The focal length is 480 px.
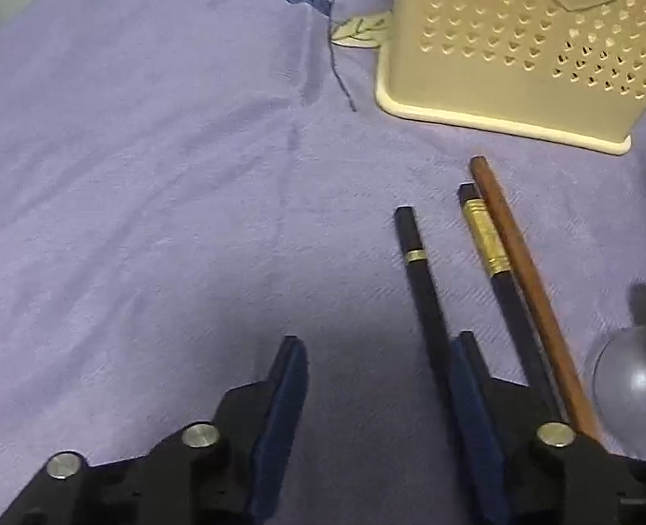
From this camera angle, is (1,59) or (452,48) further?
(1,59)

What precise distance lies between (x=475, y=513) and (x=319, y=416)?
0.177ft

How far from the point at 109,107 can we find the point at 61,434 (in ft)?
0.48

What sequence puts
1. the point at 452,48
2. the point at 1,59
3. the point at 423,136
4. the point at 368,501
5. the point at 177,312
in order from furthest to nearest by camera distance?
1. the point at 1,59
2. the point at 423,136
3. the point at 452,48
4. the point at 177,312
5. the point at 368,501

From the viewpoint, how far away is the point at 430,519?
117 mm

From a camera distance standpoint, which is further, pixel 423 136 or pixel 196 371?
pixel 423 136

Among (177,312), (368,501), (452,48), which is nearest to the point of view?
(368,501)

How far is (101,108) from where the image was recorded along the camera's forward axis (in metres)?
0.20

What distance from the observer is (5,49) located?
0.23m

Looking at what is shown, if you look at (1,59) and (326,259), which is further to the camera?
(1,59)

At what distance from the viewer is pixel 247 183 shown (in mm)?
177

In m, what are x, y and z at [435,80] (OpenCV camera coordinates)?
(0.047, -0.077, 0.185)

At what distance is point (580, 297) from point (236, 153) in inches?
5.70

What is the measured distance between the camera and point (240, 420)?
0.285 feet

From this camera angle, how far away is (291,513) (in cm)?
11.8

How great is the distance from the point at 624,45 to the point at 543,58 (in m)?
0.04

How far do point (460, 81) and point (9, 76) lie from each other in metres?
0.25

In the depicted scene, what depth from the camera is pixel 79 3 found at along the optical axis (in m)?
0.26

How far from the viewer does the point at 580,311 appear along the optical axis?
15.2 cm

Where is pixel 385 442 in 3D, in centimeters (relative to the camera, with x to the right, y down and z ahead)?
(1.7, 5.2, 13.0)

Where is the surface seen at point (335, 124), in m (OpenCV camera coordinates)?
(0.005, -0.059, 0.196)

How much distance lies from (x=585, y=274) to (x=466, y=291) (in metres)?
0.05

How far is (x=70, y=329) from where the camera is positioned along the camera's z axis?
0.470 feet
